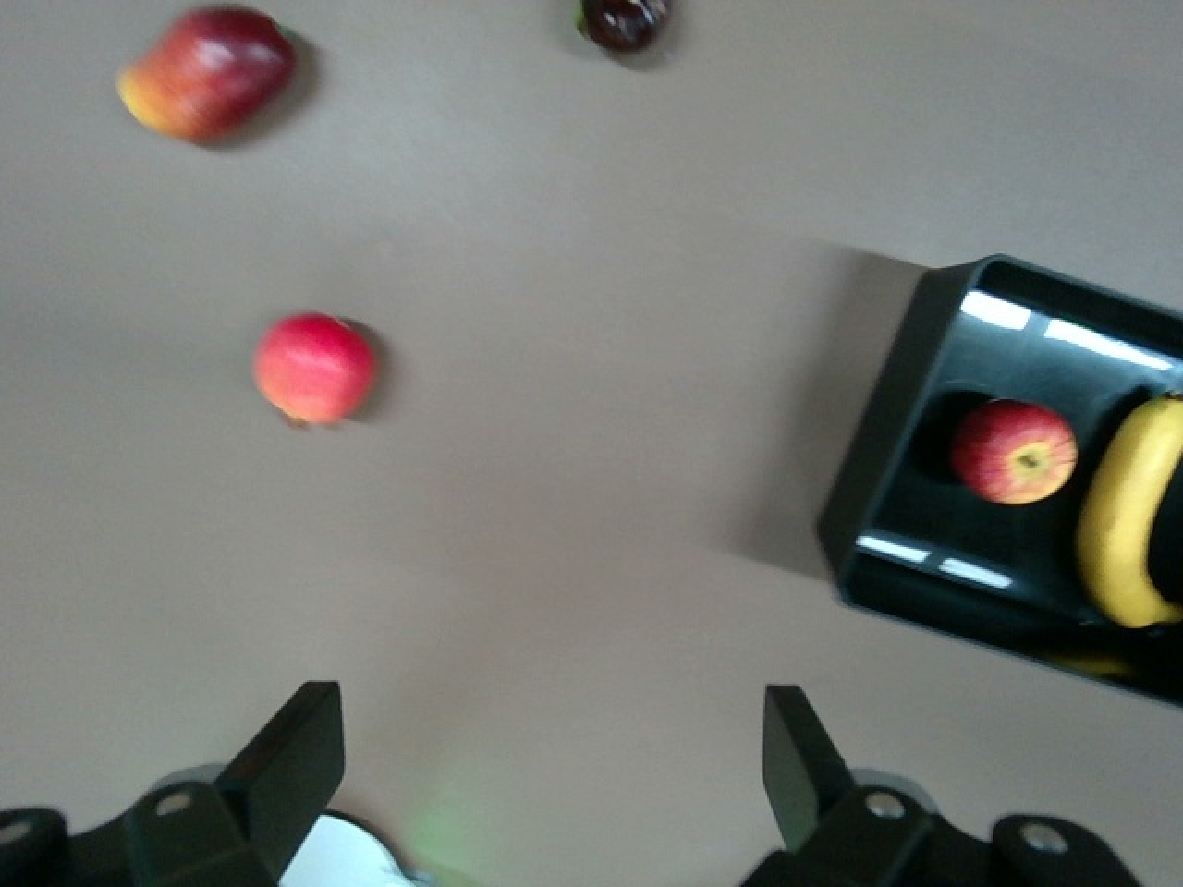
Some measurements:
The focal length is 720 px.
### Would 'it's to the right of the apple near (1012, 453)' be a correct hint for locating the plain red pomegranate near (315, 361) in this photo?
no

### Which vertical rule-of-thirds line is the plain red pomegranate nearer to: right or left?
left

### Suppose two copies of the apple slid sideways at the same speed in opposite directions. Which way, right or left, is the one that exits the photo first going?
right

